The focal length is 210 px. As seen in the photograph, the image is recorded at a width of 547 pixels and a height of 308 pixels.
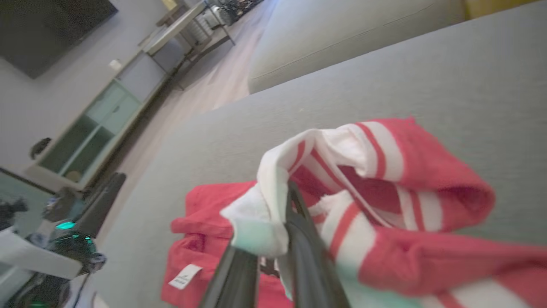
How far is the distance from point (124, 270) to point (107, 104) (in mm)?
2260

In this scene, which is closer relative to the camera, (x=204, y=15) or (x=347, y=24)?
(x=347, y=24)

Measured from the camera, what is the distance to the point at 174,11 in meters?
2.545

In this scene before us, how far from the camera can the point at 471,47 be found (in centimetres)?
24.4

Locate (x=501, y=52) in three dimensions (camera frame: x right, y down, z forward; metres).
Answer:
(0.254, -0.132, 0.219)

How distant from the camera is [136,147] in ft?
6.521

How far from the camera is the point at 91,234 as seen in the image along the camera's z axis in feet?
0.779

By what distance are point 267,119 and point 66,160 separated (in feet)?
7.353

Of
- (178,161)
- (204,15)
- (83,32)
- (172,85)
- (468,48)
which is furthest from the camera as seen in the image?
(204,15)

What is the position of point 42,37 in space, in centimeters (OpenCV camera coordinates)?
(-196.4, -113.3, 165.2)

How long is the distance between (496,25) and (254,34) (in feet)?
7.187

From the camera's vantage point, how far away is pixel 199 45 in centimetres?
290.8

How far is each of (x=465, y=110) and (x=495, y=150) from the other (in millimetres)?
53

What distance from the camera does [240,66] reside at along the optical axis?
174.3 cm

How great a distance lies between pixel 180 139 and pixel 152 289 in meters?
0.371

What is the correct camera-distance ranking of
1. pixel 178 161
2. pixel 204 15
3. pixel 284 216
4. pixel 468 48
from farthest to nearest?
pixel 204 15
pixel 178 161
pixel 468 48
pixel 284 216

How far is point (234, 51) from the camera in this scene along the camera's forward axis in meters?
2.083

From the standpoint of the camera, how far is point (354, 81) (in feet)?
1.041

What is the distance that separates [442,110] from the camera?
0.215m

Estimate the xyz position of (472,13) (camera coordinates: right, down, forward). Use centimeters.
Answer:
(40.3, -32.0, 39.9)

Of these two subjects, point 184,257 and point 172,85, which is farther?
point 172,85

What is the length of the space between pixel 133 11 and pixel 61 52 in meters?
1.051

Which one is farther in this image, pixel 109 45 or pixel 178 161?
pixel 109 45
